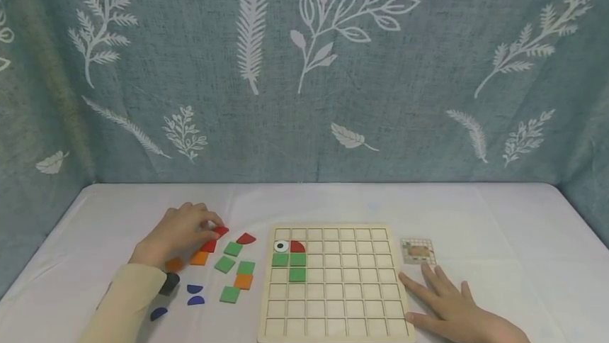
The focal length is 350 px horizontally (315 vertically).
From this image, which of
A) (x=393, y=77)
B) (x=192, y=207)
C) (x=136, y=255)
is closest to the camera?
(x=136, y=255)

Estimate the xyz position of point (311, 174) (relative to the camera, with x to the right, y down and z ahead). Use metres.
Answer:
(0.015, 0.007, 0.725)

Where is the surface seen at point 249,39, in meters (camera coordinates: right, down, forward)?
(-0.077, -0.204, 0.479)

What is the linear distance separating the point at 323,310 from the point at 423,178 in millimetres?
364

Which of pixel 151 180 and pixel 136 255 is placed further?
pixel 151 180

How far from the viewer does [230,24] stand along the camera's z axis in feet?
1.52

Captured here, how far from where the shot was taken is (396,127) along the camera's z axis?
622mm

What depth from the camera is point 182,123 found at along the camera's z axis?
1.985 ft

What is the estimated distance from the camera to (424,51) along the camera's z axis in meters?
0.51

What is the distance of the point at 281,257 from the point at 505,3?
53.4cm

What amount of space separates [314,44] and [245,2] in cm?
11.8

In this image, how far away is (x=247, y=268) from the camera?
1.932ft

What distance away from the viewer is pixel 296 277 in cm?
57.4

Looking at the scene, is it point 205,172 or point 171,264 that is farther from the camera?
point 205,172

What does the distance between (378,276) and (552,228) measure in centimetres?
35.9

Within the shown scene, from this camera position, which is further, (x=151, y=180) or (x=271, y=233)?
(x=151, y=180)

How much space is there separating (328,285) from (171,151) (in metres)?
0.39

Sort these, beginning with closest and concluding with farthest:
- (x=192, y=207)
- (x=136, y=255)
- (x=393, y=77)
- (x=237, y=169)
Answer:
1. (x=136, y=255)
2. (x=393, y=77)
3. (x=192, y=207)
4. (x=237, y=169)

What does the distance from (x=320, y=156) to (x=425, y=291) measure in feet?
1.04

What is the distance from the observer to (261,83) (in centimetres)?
53.8

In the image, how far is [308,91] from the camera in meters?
0.56

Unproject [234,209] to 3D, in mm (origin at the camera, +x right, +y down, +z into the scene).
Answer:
(-135, 81, 686)

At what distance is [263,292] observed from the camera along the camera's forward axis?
55.6 cm
